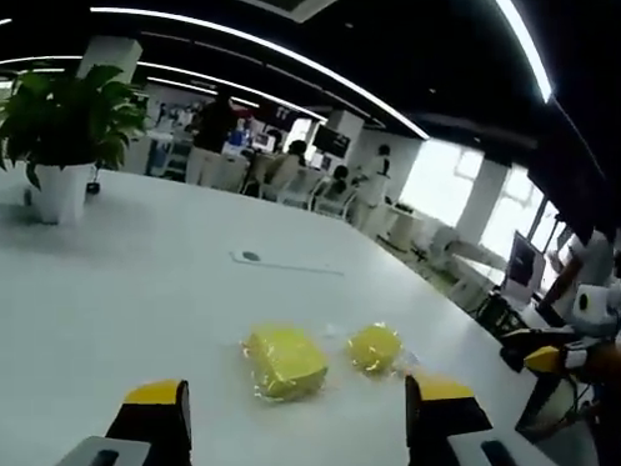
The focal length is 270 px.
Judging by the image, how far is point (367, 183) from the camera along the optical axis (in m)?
3.63

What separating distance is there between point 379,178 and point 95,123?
3.57 meters

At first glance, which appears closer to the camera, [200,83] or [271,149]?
[271,149]

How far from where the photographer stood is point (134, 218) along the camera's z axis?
1.742ft

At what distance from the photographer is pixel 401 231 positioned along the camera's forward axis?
15.988ft

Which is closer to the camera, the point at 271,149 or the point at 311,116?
the point at 271,149

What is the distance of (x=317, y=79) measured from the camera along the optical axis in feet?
16.71

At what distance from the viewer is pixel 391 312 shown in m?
0.58

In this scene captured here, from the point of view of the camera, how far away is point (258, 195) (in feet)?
9.51

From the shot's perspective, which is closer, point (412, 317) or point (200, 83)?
point (412, 317)

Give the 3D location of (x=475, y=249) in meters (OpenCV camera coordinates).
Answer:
(3.069, 0.227, 4.228)

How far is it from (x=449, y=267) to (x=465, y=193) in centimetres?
159.6

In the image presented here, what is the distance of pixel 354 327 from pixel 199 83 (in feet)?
21.48

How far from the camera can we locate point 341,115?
248.57 inches

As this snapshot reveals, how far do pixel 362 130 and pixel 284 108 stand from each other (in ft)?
13.71

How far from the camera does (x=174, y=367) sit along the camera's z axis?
9.29 inches

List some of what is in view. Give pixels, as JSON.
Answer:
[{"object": "white pot", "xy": [61, 194]}]

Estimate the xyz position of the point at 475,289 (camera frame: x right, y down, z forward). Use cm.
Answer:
(147.2, 45.9, 198.1)
